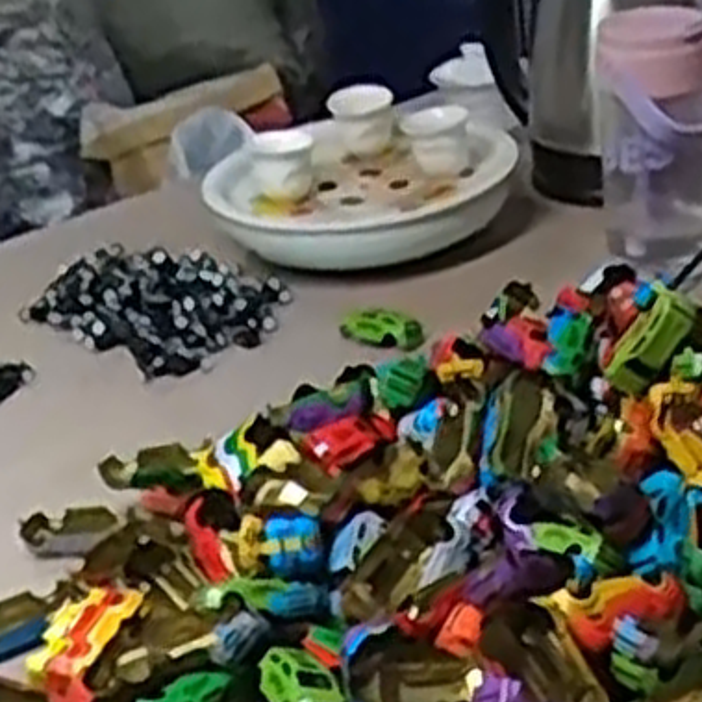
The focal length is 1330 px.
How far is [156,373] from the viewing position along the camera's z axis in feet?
3.167

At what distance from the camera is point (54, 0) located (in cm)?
252.3

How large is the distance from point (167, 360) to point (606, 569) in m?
0.444

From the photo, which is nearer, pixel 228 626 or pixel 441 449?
pixel 228 626

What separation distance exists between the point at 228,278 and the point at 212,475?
30.2 centimetres

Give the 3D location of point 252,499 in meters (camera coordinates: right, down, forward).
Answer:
(-0.051, 0.079, 0.714)

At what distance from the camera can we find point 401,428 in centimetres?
75.9

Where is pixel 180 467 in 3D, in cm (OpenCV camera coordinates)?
(-9.8, 6.9, 79.2)

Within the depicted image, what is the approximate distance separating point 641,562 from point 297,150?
0.561 metres

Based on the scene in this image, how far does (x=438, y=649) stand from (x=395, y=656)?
2.5cm

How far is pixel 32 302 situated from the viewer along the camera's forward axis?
107.4 cm

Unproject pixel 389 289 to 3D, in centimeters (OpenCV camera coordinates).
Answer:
(3.0, -4.5, 101.4)

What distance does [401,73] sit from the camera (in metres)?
2.623

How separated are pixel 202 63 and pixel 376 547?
6.750 feet

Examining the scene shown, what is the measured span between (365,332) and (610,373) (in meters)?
0.240

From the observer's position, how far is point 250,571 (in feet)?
2.162

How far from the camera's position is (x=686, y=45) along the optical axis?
0.894 metres

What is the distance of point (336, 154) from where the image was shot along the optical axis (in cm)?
117.2

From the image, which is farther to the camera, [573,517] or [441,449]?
[441,449]

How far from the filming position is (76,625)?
2.207 feet
